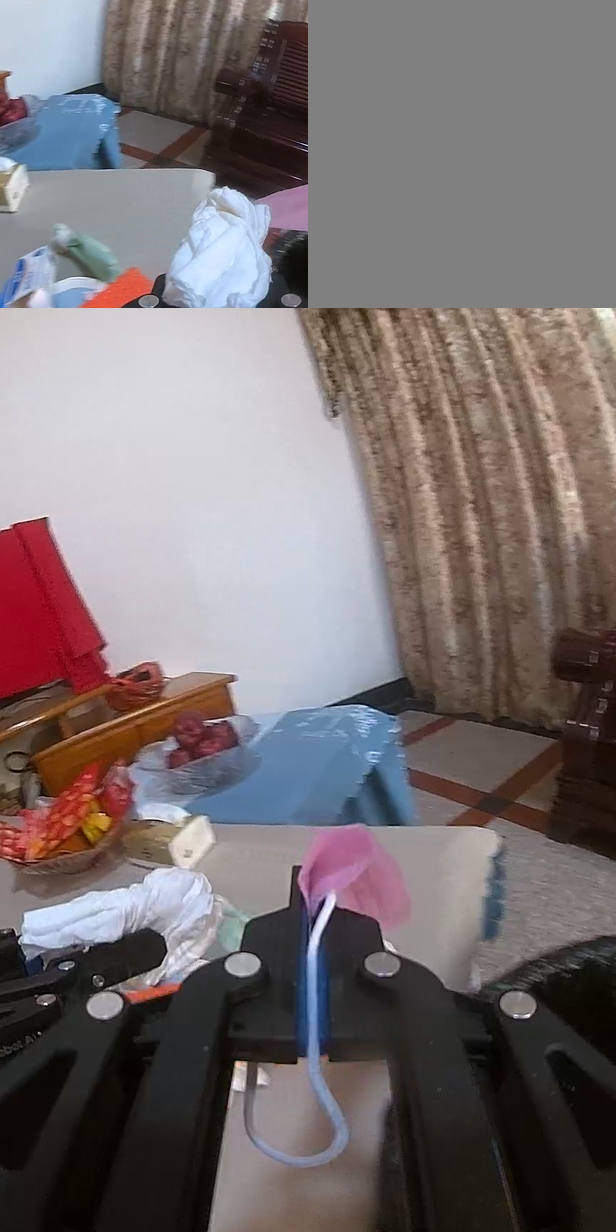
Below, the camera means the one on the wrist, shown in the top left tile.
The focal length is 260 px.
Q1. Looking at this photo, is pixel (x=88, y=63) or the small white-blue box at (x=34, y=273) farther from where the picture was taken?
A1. Pixel (x=88, y=63) is the farther one.

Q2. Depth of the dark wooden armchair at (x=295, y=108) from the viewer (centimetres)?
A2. 149.0 cm, roughly.

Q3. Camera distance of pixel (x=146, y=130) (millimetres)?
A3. Roughly 1989 mm from the viewpoint.

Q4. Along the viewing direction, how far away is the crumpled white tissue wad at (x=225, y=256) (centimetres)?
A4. Approximately 8.0 cm.

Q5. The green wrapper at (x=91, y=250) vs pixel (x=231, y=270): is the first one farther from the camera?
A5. yes

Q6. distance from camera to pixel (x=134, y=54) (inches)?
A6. Pixel (x=134, y=54) sits about 87.0 in away.

